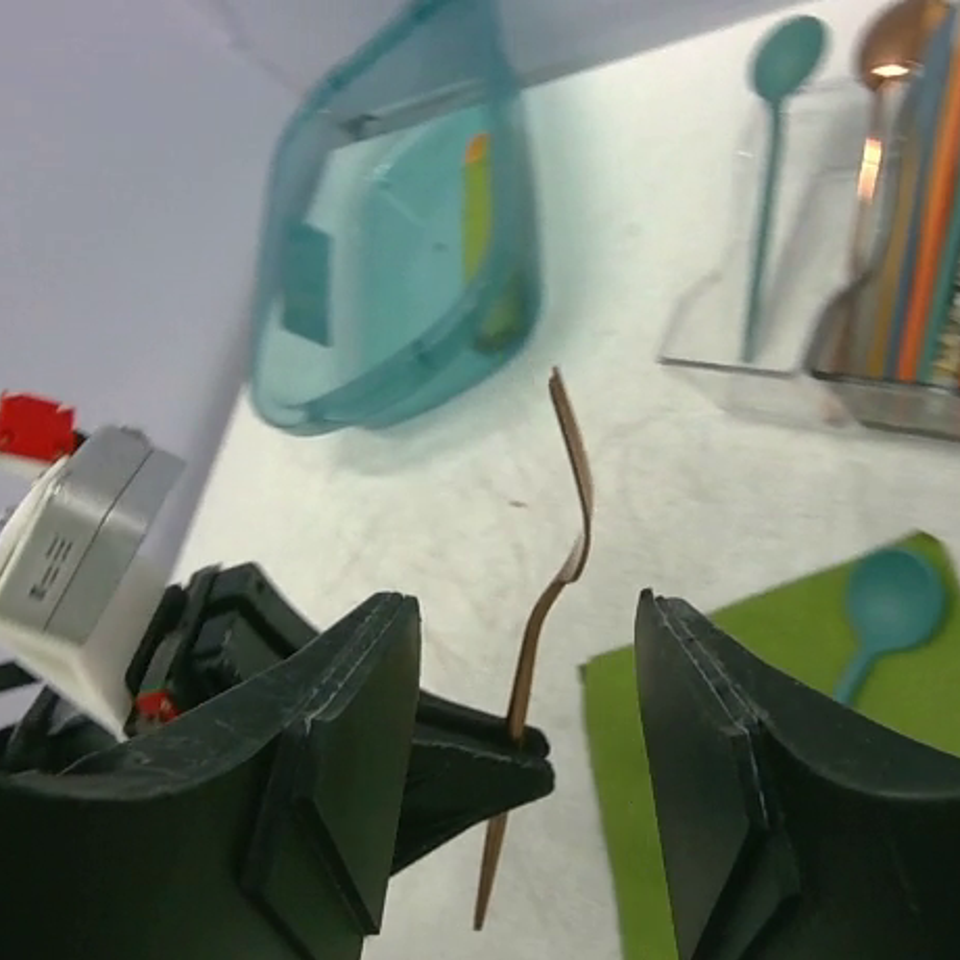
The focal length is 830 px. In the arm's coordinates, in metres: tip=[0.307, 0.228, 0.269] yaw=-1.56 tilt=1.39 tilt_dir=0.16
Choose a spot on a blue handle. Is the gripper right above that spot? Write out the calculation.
Blue handle: at (775, 109)
Where the gripper would land: (929, 771)
Error right in the picture ≈ 0.011 m, after correcting for the viewing angle (in raw pixels, the point is left of the landing spot)
Error up in the picture ≈ 0.319 m
Picture right, in the arm's axes = (cos(yaw), sin(yaw)) = (cos(-1.56), sin(-1.56)) = (0.011, -1.000)
Picture up, in the arm's axes = (-sin(yaw), cos(yaw)) = (1.000, 0.011)
Move = error right · picture right + error up · picture up = 0.011 · (0.011, -1.000) + 0.319 · (1.000, 0.011) = (0.319, -0.007) m
New position = tip + move = (0.307, 0.228) + (0.319, -0.007) = (0.626, 0.221) m
Distance to move = √(0.319² + (-0.007)²) = 0.319 m
Lined up (within 0.02 m)? 0.319 ≥ 0.02, so no
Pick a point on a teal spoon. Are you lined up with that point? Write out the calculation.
Teal spoon: at (896, 589)
Where the gripper would land: (929, 771)
Error right in the picture ≈ 0.005 m, after correcting for the viewing angle (in raw pixels, the point is left of the landing spot)
Error up in the picture ≈ 0.074 m
Picture right, in the arm's axes = (cos(yaw), sin(yaw)) = (cos(-1.56), sin(-1.56)) = (0.011, -1.000)
Picture up, in the arm's axes = (-sin(yaw), cos(yaw)) = (1.000, 0.011)
Move = error right · picture right + error up · picture up = 0.005 · (0.011, -1.000) + 0.074 · (1.000, 0.011) = (0.074, -0.004) m
New position = tip + move = (0.307, 0.228) + (0.074, -0.004) = (0.381, 0.224) m
Distance to move = √(0.074² + (-0.004)²) = 0.074 m
Lined up (within 0.02 m)? 0.074 ≥ 0.02, so no
